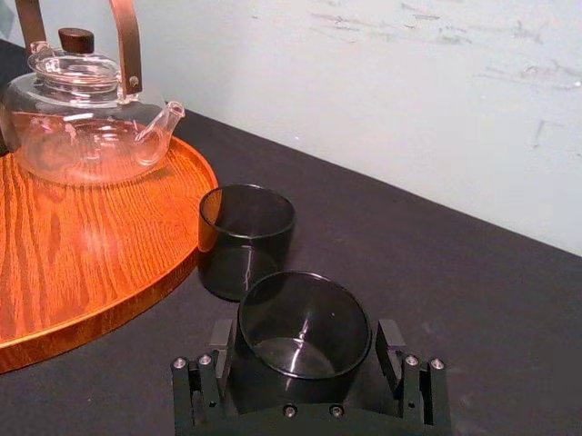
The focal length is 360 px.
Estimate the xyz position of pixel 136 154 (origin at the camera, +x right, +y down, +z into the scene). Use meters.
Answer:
(-0.139, -0.061, 0.316)

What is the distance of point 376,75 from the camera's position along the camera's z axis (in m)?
0.399

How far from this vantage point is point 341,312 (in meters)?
0.192

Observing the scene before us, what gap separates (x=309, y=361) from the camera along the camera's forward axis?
0.648ft

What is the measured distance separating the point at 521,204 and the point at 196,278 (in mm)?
347

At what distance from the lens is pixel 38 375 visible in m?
0.186

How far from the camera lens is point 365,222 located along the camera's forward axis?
35.9cm

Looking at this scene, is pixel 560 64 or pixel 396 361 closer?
pixel 396 361

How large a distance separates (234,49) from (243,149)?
13.7cm

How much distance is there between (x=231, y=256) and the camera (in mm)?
227

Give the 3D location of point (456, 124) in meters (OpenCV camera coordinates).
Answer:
(0.175, -0.106, 0.383)

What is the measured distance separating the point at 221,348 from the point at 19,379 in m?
0.114

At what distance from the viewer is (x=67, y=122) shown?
29.0cm

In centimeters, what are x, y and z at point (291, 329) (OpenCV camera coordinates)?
(-0.1, 6.1, 20.7)

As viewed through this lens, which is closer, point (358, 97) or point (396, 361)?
point (396, 361)

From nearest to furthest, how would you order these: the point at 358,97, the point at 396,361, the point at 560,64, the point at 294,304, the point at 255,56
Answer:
the point at 396,361 < the point at 294,304 < the point at 560,64 < the point at 358,97 < the point at 255,56

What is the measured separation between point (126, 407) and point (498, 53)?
1.355 feet

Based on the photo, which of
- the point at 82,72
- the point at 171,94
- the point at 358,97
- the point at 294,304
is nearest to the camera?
the point at 294,304

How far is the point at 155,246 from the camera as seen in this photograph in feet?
0.899

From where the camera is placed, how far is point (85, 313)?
199 millimetres

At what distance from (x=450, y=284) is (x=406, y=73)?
0.230 m

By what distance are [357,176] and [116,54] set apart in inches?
17.48

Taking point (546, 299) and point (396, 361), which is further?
point (546, 299)
